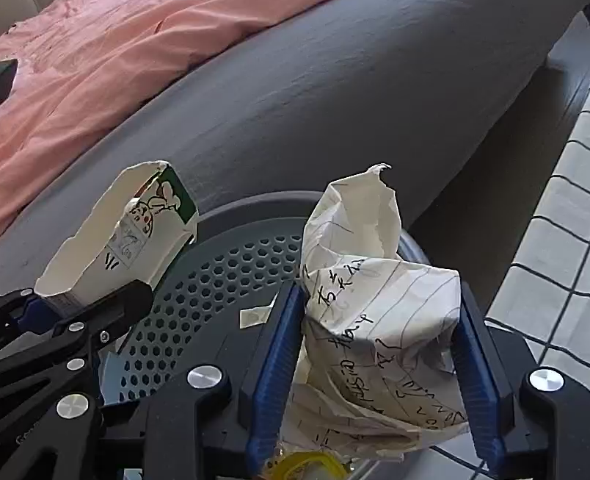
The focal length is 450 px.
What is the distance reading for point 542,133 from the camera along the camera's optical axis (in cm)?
92.7

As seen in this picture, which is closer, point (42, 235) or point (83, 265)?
point (83, 265)

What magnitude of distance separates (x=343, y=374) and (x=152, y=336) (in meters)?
0.30

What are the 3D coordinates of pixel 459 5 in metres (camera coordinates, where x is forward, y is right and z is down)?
(0.538, 0.223, -0.326)

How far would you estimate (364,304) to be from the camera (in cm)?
10.3

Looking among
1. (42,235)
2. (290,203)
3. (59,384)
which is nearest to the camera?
(59,384)

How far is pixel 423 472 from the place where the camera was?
19.6cm

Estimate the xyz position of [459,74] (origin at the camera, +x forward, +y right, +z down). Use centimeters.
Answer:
(57.6, 23.0, -23.2)

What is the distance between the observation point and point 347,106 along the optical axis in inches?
18.73

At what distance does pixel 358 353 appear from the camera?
0.10 metres

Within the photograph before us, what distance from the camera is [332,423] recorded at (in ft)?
0.34

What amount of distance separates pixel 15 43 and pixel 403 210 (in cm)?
169.8

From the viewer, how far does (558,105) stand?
37.92 inches

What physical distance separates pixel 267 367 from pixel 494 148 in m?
1.00

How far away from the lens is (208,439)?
0.234 ft

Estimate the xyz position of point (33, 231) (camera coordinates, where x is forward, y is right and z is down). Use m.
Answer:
(0.429, -0.285, 0.001)

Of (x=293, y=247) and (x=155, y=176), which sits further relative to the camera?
(x=293, y=247)

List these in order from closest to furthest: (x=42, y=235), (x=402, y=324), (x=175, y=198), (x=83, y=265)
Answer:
(x=402, y=324), (x=83, y=265), (x=175, y=198), (x=42, y=235)

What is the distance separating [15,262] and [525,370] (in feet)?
1.55

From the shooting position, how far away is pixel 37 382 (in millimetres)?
132

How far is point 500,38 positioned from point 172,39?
50.4 centimetres

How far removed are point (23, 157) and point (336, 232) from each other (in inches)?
19.79

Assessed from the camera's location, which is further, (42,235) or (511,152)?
(511,152)
